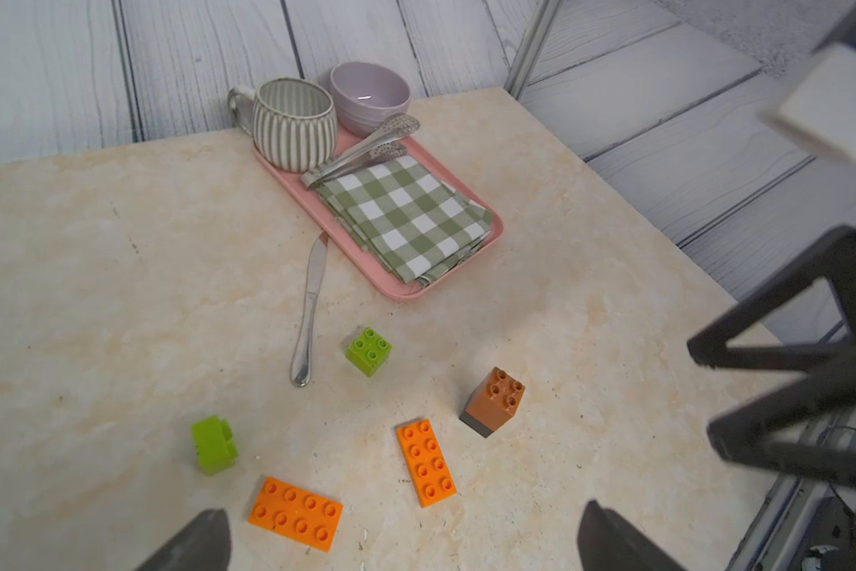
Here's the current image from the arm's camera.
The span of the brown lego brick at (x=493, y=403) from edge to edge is 36 millimeters.
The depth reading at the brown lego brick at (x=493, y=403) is 313 millimeters.
